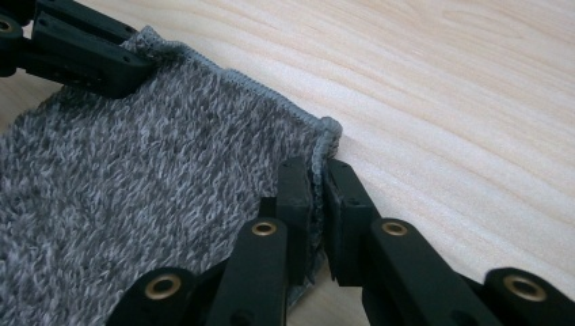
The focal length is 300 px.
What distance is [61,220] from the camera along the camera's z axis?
3.71 inches

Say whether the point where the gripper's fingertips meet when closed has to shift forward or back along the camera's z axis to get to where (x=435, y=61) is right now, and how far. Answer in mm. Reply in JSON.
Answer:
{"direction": "forward", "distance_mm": 26}

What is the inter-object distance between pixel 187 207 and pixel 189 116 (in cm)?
3.6

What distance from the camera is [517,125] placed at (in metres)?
0.12

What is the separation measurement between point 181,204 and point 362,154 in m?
0.07

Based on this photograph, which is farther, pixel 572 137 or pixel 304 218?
pixel 572 137

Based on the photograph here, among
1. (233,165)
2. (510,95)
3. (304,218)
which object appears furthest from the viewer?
(510,95)

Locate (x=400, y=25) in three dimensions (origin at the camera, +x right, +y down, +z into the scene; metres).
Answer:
(0.058, -0.070, 0.149)

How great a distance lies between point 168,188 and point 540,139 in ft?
0.48

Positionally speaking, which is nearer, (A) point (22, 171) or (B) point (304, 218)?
(B) point (304, 218)

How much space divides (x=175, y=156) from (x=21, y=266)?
0.06m

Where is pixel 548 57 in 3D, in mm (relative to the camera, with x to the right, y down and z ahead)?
(120, -48, 135)

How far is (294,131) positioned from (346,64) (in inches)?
2.38

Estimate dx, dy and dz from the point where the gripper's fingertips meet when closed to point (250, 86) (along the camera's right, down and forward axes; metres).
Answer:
(-0.023, -0.036, 0.003)

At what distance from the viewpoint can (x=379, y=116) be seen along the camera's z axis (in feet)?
0.42

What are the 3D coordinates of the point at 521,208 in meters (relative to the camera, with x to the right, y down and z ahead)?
(0.087, 0.017, 0.109)

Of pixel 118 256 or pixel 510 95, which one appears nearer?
pixel 118 256

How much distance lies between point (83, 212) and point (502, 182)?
0.496 feet

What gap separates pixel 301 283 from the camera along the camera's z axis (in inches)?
2.89

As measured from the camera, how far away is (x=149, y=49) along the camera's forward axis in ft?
0.38

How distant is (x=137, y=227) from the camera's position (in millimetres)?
92

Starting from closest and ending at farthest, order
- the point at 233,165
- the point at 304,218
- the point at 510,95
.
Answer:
the point at 304,218 < the point at 233,165 < the point at 510,95

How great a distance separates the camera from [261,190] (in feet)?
0.32

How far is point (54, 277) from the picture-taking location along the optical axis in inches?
3.42

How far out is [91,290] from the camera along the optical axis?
8.6 centimetres

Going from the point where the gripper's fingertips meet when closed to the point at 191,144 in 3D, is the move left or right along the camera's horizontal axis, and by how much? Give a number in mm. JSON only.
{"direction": "left", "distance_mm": 42}

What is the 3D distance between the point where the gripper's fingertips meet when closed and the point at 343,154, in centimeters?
2.1
